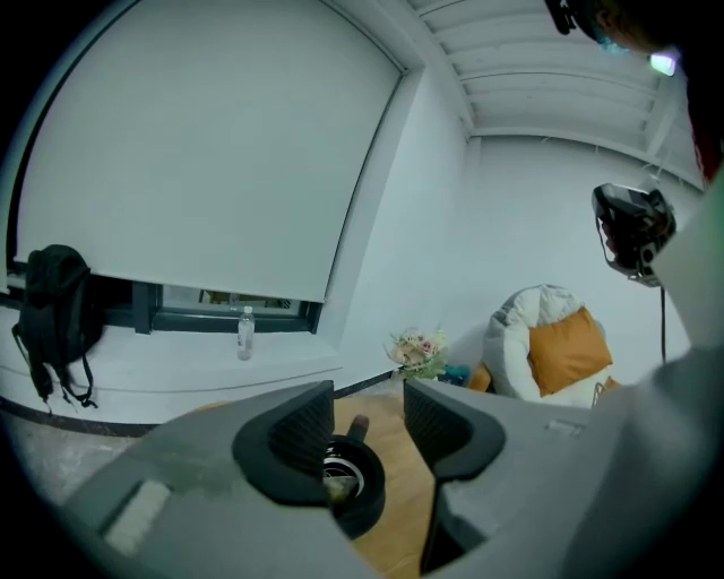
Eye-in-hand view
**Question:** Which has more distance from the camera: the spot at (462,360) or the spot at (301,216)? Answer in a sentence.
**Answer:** Of the spot at (301,216) and the spot at (462,360), the camera is farther from the spot at (462,360).

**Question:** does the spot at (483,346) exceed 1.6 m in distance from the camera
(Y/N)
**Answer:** N.

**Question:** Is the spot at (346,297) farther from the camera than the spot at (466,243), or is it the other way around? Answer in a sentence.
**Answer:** Of the spot at (346,297) and the spot at (466,243), the camera is farther from the spot at (466,243).

